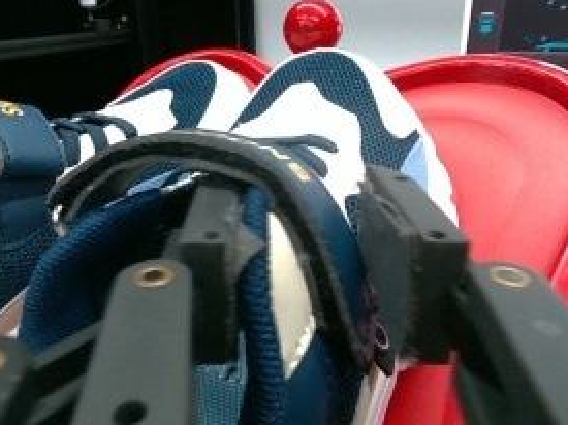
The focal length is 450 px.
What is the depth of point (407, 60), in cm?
146.1
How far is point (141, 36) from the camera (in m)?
1.285
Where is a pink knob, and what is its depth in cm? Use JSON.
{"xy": [312, 21], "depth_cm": 23.4}
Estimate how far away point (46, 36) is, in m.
1.111
